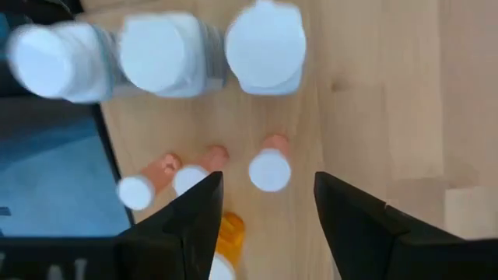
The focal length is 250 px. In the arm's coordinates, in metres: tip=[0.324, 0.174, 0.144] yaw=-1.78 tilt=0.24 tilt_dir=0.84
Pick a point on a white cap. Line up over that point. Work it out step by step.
White cap: pixel (270, 171)
Spot straight below the gripper: (288, 130)
Error right in the image ≈ -0.007 m
Error up in the image ≈ -0.015 m
Image right, in the arm's axes = (cos(yaw), sin(yaw)) = (cos(-1.78), sin(-1.78)) = (-0.208, -0.978)
Image up, in the arm's axes = (-sin(yaw), cos(yaw)) = (0.978, -0.208)
Move = error right × image right + error up × image up = -0.007 × (-0.208, -0.978) + (-0.015) × (0.978, -0.208) = (-0.013, 0.010) m
New position = tip + move = (0.324, 0.174) + (-0.013, 0.010) = (0.311, 0.184) m
Distance to move = √((-0.013)² + 0.010²) = 0.016 m
Lined up before the move (within 0.02 m)? 0.016 < 0.02, so yes
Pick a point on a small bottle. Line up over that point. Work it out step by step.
Small bottle: pixel (138, 187)
Spot straight below the gripper: (288, 130)
Error right in the image ≈ -0.102 m
Error up in the image ≈ -0.034 m
Image right, in the arm's axes = (cos(yaw), sin(yaw)) = (cos(-1.78), sin(-1.78)) = (-0.208, -0.978)
Image up, in the arm's axes = (-sin(yaw), cos(yaw)) = (0.978, -0.208)
Move = error right × image right + error up × image up = -0.102 × (-0.208, -0.978) + (-0.034) × (0.978, -0.208) = (-0.012, 0.107) m
New position = tip + move = (0.324, 0.174) + (-0.012, 0.107) = (0.312, 0.281) m
Distance to move = √((-0.012)² + 0.107²) = 0.108 m
Lined up before the move (within 0.02 m)? 0.108 ≥ 0.02, so no
